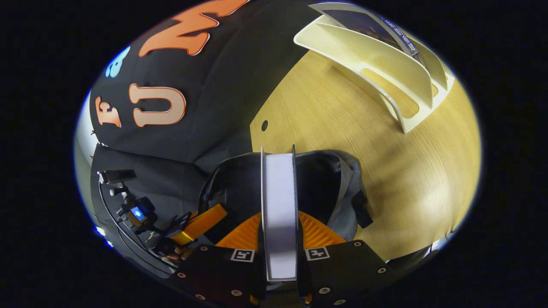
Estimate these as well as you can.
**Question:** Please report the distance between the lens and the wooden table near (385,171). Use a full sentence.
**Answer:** The wooden table near (385,171) sits 188 millimetres from the camera.

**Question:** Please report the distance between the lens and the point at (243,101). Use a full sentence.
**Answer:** The point at (243,101) sits 629 millimetres from the camera.

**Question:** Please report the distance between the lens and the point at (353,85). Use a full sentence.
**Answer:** The point at (353,85) sits 253 millimetres from the camera.

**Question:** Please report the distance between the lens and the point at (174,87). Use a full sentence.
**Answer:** The point at (174,87) sits 385 millimetres from the camera.

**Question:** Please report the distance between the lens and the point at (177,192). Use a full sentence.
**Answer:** The point at (177,192) sits 831 millimetres from the camera.

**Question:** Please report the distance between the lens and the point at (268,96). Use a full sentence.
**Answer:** The point at (268,96) sits 648 millimetres from the camera.

